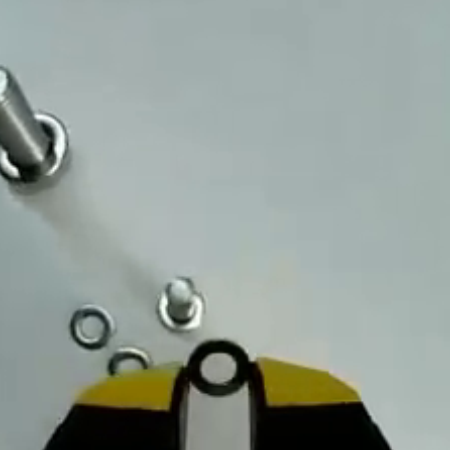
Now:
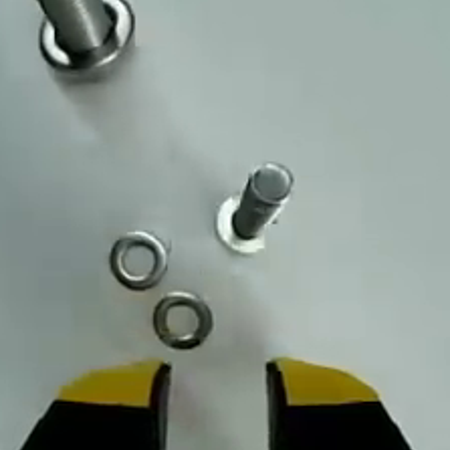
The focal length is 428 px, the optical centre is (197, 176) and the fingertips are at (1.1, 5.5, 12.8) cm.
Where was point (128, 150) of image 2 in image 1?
[75, 242]
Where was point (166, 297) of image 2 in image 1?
[118, 352]
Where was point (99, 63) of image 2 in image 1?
[45, 175]
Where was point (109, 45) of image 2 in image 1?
[51, 159]
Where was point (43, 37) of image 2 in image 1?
out of view
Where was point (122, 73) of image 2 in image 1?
[63, 179]
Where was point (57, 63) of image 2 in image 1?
[10, 177]
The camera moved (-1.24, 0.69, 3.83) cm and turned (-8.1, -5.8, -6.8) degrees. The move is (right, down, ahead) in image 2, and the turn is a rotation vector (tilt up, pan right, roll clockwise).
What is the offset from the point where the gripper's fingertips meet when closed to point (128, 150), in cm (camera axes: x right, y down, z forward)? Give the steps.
Same point in image 1: (75, 242)
Lens distortion: too large to triangulate
Estimated depth ≈ 15.3 cm
Right of the camera = (x - centre x) * depth / focal length = (128 - 197) * 15.3 / 428 = -2.5 cm
Down from the camera = (y - centre y) * depth / focal length = (150 - 176) * 15.3 / 428 = -0.9 cm
Offset = (right, down, depth) - fingertips = (-2.5, -0.9, 15.3) - (1.1, 5.5, 12.8) = (-3.6, -6.4, 2.5) cm
Would closing now pinch that exact spot? no
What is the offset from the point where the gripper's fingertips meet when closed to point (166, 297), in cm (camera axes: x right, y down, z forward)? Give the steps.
Same point in image 1: (118, 352)
Lens distortion: too large to triangulate
Estimated depth ≈ 13.9 cm
Right of the camera ≈ -1.1 cm
Down from the camera ≈ 4.1 cm
Offset = (right, down, depth) - fingertips = (-1.1, 4.1, 13.9) - (1.1, 5.5, 12.8) = (-2.2, -1.4, 1.1) cm
Would closing now pinch that exact spot? maybe
